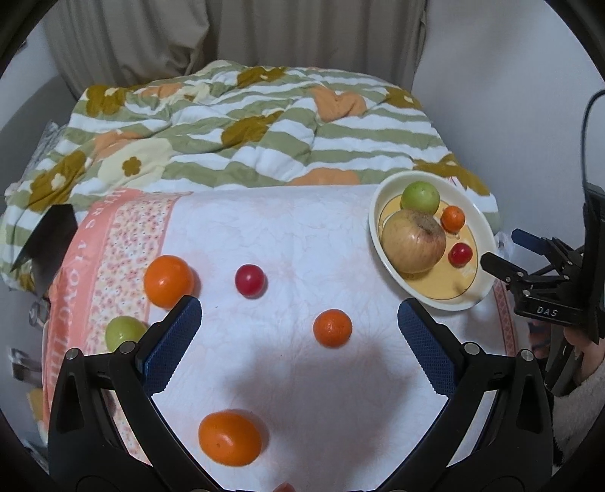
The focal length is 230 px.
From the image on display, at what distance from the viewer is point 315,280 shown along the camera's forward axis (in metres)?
0.251

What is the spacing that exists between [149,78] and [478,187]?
155.0 cm

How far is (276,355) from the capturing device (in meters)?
0.207

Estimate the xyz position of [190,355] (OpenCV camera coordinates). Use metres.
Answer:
(-0.116, 0.130, 0.199)

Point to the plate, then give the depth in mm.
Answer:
[446, 303], 214 mm

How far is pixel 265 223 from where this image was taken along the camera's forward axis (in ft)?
0.937

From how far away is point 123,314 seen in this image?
21.0 cm

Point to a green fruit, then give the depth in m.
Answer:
(122, 333), 0.160 m

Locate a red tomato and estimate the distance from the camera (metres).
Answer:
(250, 279), 0.224 metres

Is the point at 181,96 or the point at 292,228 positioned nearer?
the point at 292,228

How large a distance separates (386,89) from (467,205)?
851mm

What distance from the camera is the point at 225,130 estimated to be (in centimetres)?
64.5

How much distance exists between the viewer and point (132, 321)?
177 mm

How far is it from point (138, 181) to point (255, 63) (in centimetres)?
97.8

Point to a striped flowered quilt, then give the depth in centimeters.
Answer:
[264, 124], 64.6 centimeters

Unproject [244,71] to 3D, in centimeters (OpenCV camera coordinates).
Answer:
(-26.7, -74.9, 88.3)

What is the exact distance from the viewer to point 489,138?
0.600 meters

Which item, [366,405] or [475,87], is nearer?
[366,405]

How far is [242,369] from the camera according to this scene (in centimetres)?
19.7

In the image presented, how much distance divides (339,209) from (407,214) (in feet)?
0.323

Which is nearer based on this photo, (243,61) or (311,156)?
(311,156)
